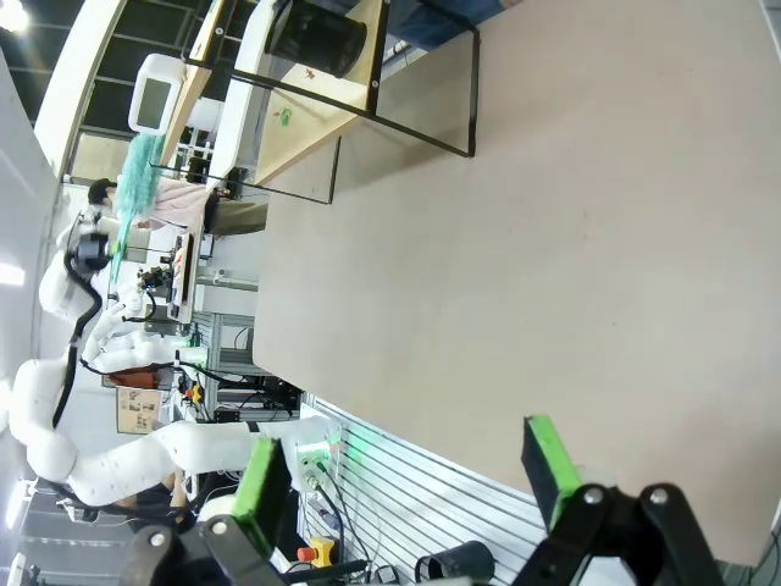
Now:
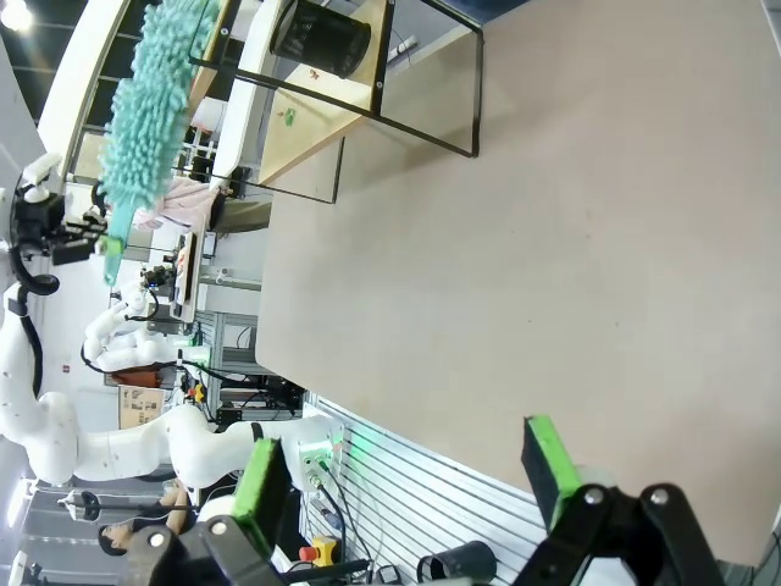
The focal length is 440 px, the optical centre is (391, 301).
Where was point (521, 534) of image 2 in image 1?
[519, 534]
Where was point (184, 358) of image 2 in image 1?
[182, 359]
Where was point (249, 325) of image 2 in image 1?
[246, 326]
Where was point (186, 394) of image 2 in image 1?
[183, 396]
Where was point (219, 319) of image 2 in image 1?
[216, 320]
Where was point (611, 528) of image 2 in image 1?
on the gripper
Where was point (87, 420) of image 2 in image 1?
[84, 421]
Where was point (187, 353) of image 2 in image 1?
[184, 354]
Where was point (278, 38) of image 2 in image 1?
[274, 37]
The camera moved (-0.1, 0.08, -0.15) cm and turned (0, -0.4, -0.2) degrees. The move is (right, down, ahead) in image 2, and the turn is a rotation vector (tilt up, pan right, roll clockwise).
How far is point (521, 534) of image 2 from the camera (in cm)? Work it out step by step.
Match in image 1: (519, 534)
Lens distortion: too large to triangulate
Depth by eye ≈ 56.3 cm
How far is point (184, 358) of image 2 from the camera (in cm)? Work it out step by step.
Match in image 1: (182, 359)
Lens distortion: too large to triangulate
Depth by eye ≈ 228.4 cm
